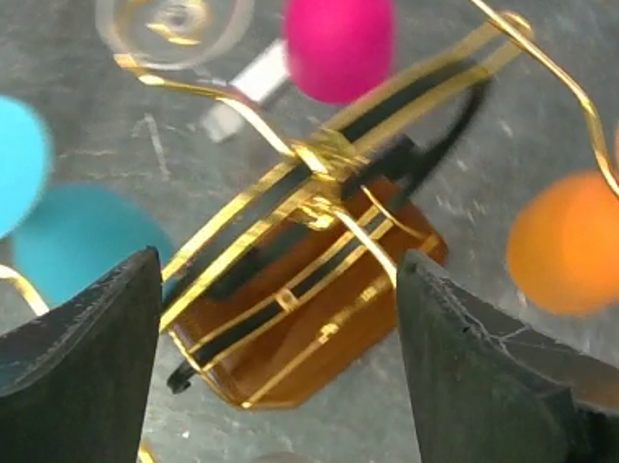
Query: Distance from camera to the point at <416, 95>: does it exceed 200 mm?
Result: yep
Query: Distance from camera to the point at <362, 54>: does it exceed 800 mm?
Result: nope
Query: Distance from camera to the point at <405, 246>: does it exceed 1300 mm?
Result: nope
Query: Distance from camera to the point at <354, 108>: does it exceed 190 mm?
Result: yep
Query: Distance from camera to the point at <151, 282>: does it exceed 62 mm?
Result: yep
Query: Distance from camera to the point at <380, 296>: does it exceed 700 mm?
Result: nope
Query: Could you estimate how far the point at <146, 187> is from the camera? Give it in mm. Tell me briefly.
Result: Depth: 568 mm.
